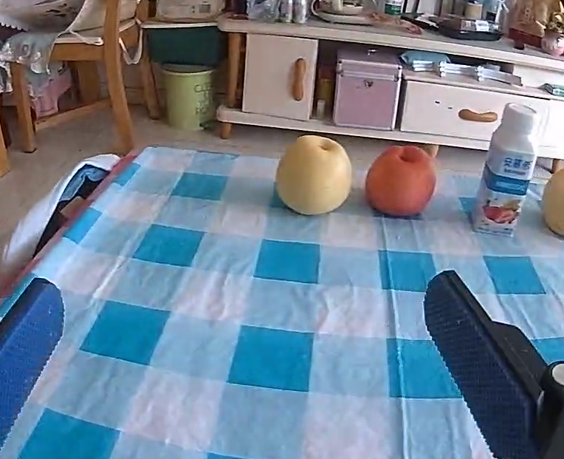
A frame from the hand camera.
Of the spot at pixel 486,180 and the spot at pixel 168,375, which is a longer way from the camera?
The spot at pixel 486,180.

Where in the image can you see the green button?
Not in this picture.

